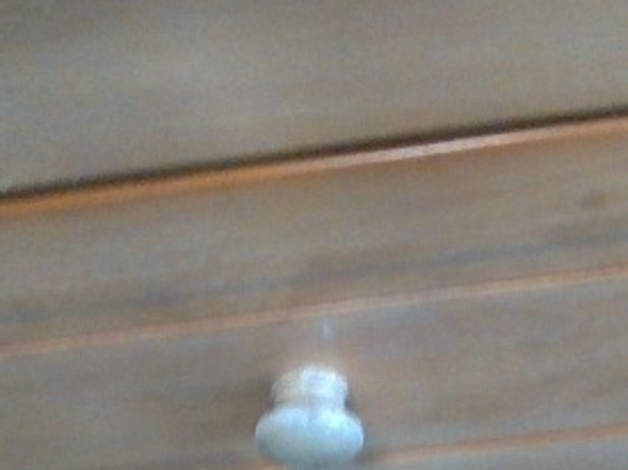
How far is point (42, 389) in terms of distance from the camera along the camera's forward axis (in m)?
0.215

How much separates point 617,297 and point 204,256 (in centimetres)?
8.6

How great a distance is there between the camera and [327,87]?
147mm

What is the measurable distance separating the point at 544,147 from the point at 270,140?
47mm

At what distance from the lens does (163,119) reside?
15.3cm

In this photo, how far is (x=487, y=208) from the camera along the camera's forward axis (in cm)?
16.8

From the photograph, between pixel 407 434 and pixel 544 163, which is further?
pixel 407 434

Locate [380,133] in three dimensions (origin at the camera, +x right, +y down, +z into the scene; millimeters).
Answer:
(11, -17, 154)

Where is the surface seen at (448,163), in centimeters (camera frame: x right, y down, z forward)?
(2.4, -1.2, 16.0)

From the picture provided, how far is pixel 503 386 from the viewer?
0.214 metres

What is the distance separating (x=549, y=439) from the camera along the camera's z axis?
234 millimetres

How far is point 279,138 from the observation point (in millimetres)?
155

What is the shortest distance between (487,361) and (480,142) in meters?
0.067

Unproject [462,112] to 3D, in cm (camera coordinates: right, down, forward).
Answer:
(2.4, -2.0, 15.0)

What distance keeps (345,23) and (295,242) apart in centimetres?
5.0

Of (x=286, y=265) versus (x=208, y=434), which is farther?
(x=208, y=434)

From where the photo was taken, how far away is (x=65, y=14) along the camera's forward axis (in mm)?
139

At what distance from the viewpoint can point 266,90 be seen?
5.82 inches

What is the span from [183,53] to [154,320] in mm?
71

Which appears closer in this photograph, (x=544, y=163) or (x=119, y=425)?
(x=544, y=163)

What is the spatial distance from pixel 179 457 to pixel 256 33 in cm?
13.7

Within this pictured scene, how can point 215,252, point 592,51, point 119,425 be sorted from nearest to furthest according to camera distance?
point 592,51 → point 215,252 → point 119,425

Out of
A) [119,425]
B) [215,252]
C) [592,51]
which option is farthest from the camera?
[119,425]
